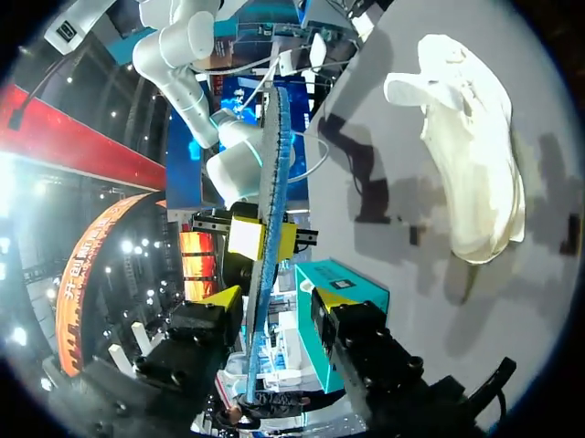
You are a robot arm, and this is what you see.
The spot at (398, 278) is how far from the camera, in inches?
Approximately 13.2 in
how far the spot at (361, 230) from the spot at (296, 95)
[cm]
Approximately 236.9 cm
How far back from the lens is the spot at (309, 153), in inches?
Approximately 35.7 in
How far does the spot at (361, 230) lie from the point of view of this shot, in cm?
Approximately 49.2 cm
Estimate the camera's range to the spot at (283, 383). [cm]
Approximately 401.0 cm
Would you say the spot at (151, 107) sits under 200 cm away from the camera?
No
